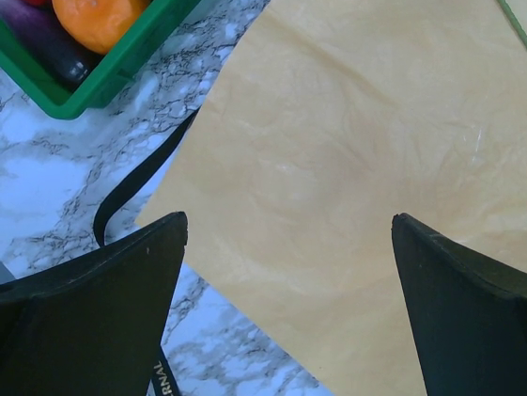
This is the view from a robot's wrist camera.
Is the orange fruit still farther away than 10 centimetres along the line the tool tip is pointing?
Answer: Yep
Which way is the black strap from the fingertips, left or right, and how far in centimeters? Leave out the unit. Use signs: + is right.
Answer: -14.1
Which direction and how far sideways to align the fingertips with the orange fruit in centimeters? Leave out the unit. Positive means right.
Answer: -16.5
